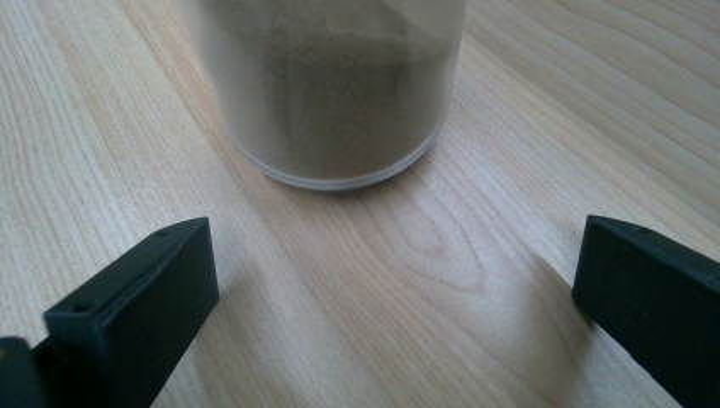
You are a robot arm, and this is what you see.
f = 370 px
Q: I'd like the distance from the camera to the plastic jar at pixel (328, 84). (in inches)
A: 3.9 inches
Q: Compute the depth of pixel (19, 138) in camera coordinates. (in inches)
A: 6.3 inches
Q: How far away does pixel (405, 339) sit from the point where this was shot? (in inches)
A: 4.7 inches
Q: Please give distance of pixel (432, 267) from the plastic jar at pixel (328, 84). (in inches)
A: 2.8 inches
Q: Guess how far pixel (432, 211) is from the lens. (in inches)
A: 5.5 inches
